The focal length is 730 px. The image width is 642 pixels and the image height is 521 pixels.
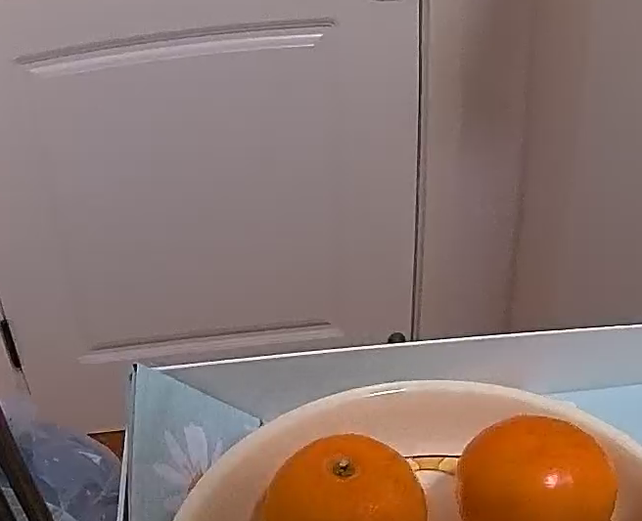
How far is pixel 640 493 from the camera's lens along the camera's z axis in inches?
10.16

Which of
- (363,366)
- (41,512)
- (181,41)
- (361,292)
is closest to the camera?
(363,366)

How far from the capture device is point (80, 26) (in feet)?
3.443

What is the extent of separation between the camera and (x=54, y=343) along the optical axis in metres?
1.302

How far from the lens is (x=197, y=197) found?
1.213m

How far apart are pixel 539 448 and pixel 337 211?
1028mm

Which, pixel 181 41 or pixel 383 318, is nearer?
pixel 181 41

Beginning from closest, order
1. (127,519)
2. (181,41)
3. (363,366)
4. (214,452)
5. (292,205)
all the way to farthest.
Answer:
(127,519), (214,452), (363,366), (181,41), (292,205)

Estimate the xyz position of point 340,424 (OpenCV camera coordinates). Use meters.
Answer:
(0.008, 0.067, 0.293)

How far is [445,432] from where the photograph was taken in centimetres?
30.1

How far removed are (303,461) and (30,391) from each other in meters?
1.245

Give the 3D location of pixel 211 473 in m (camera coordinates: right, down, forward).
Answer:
(-0.041, 0.078, 0.261)

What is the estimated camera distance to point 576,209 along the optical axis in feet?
3.555

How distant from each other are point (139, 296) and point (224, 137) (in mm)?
333

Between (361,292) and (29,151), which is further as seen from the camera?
(361,292)

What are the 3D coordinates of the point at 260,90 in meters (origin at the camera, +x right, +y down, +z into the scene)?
(-0.093, -0.273, 1.139)

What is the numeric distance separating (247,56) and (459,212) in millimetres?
462

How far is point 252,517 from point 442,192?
3.460 ft

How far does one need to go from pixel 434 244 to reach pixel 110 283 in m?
0.582

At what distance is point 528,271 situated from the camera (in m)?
1.297

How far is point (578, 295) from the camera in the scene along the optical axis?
1101mm

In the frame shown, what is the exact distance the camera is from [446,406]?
301 mm

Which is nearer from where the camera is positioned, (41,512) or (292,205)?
(41,512)
